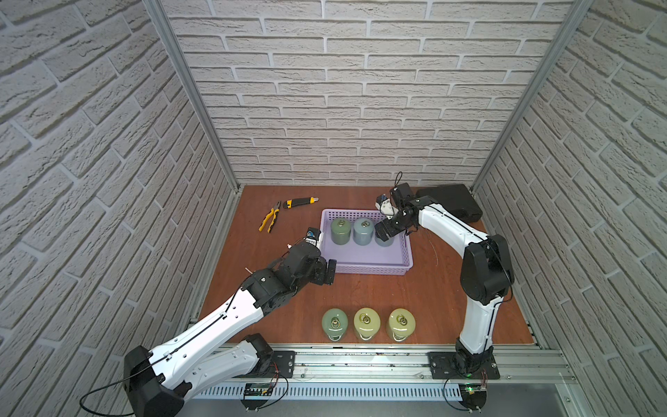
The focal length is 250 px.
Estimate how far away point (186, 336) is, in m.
0.434
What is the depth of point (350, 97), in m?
0.926
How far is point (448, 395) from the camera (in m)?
0.716
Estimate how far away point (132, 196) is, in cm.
65.1
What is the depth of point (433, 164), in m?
1.174
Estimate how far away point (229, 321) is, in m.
0.458
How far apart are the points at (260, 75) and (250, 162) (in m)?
0.405
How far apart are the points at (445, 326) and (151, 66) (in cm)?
119.3
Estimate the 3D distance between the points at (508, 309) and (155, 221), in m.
1.168
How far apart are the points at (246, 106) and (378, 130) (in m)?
0.519
